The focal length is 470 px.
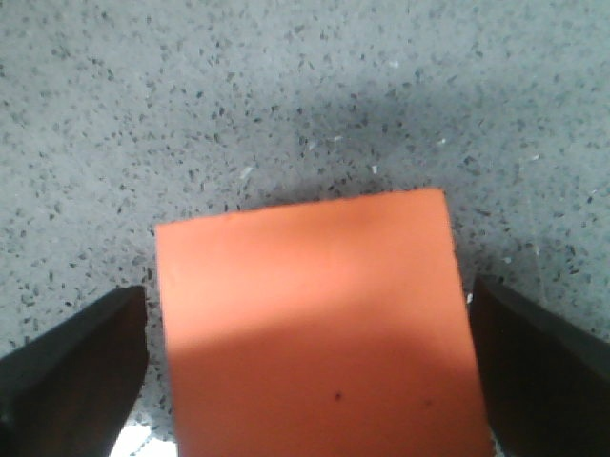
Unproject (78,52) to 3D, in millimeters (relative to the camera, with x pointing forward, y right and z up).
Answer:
(161, -77, 53)

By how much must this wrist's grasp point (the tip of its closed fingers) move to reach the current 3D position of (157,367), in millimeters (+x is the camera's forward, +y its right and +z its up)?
(28, -45, -15)

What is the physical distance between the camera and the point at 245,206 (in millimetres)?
153

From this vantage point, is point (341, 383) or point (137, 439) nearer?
point (341, 383)

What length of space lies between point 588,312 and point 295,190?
10.0cm

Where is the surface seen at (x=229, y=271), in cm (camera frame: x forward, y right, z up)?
(9.1, -1.5, -1.2)

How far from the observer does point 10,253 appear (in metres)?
0.149

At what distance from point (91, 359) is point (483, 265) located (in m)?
0.116

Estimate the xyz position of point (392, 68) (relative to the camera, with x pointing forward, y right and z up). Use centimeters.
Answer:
(16.3, 3.0, 4.9)

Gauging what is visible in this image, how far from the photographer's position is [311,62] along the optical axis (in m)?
0.163

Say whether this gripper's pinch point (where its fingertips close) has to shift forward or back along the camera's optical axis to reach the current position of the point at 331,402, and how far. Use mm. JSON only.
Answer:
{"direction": "back", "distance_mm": 30}

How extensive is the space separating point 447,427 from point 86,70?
0.151 meters

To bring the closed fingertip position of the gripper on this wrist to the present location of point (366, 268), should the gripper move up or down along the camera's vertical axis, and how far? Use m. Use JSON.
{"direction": "up", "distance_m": 0.021}

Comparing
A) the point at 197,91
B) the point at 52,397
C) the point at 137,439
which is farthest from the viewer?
the point at 197,91

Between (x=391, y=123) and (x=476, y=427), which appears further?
(x=391, y=123)

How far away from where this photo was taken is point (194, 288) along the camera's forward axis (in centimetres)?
9.0

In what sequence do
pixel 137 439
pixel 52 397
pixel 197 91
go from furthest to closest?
1. pixel 197 91
2. pixel 137 439
3. pixel 52 397

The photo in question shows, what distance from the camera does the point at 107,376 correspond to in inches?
3.71

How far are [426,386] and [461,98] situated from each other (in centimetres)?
10.7

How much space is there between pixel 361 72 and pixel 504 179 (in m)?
0.060

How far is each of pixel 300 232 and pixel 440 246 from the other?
0.028 metres

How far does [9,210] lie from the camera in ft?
0.495

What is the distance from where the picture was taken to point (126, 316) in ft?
0.334

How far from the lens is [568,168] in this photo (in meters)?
0.158

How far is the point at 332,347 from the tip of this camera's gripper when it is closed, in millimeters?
30

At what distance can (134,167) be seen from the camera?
0.506ft

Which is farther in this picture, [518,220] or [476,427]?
[518,220]
